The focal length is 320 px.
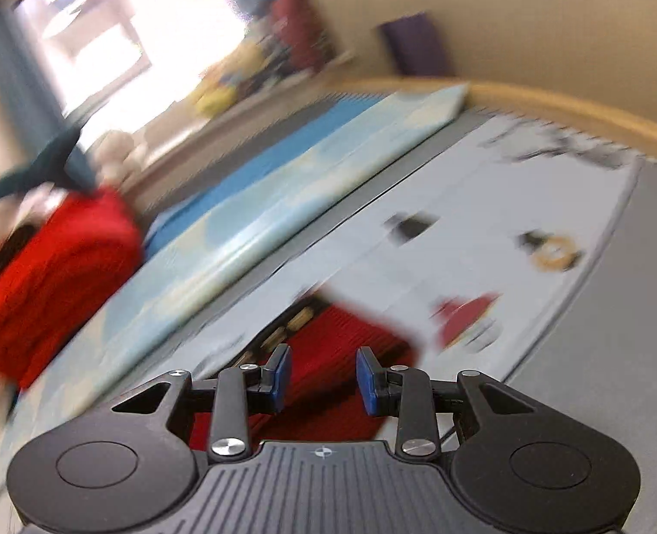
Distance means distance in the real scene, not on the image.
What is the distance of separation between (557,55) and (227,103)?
1.075m

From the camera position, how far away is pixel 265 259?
0.486 m

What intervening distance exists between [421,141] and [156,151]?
989 mm

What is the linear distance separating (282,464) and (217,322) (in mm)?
402

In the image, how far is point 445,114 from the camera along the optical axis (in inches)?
23.09

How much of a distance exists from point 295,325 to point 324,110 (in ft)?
2.940

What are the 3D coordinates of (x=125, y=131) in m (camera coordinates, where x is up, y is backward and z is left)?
(0.508, -0.950, 0.747)

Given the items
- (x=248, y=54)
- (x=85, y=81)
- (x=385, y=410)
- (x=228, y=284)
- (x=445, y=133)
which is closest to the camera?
(x=385, y=410)

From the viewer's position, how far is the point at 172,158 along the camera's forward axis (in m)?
0.995

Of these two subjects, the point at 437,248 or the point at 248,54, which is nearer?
the point at 437,248

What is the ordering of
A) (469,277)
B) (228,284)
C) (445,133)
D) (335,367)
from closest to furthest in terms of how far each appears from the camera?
(335,367)
(469,277)
(228,284)
(445,133)

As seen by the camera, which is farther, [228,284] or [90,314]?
[90,314]

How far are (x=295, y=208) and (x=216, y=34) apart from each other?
5.544 ft

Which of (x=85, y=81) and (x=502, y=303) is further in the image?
(x=85, y=81)

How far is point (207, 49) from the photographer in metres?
1.500

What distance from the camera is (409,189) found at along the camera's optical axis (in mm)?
472

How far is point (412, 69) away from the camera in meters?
0.916

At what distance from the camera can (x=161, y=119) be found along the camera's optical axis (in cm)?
152.4

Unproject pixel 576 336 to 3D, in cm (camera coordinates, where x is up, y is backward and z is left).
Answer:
(-5.8, -21.4, -21.5)

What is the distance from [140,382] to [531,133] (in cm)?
75.4

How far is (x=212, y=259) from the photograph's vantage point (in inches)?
21.40

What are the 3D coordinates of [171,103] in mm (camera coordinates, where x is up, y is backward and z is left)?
(980, -1586, 928)

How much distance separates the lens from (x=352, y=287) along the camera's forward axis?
370 mm
